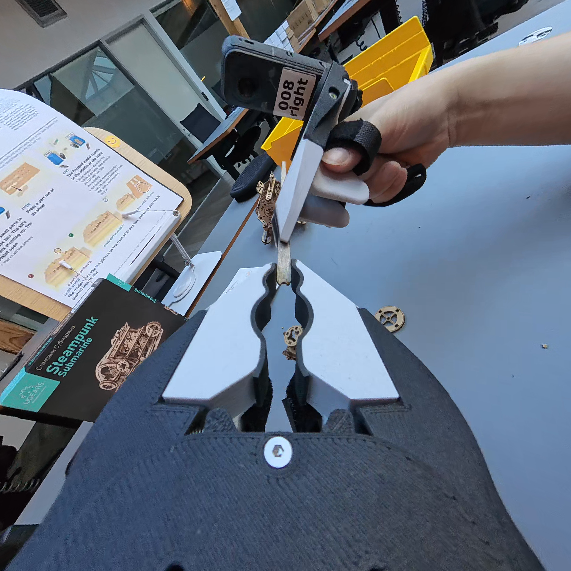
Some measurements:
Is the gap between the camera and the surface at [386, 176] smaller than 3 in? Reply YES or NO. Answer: NO.
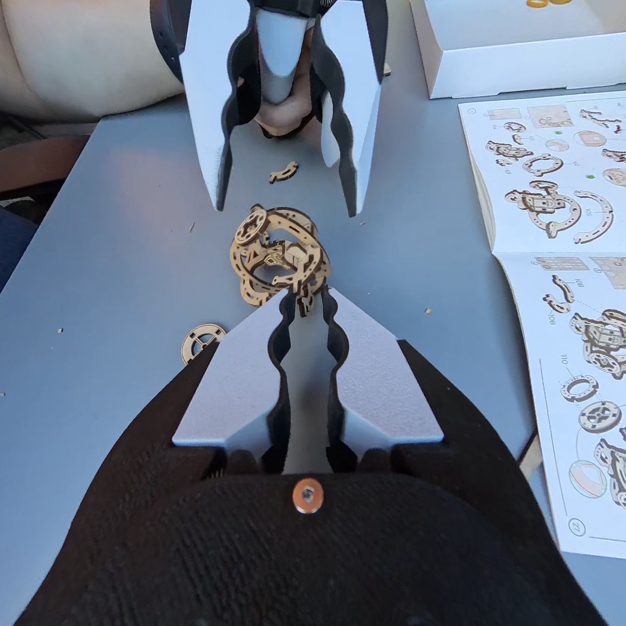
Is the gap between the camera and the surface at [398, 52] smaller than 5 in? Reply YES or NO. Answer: NO.
